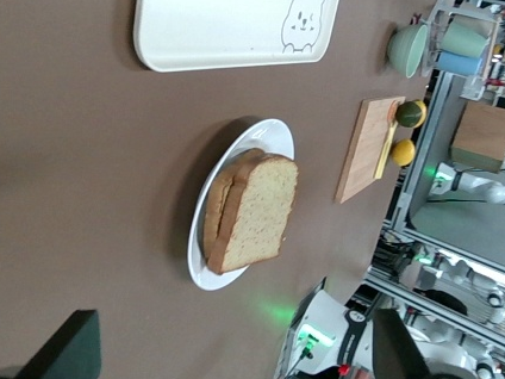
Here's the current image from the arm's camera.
> remaining TCP advance to the plate at 200,256?
14.4 inches ahead.
> Is the bread at 255,209 within 0.9 inches of the gripper's line of approach?
no
> How much left-right adjustment before the fingers are lined up with the plate at 200,256?
2.7 inches left, more or less.
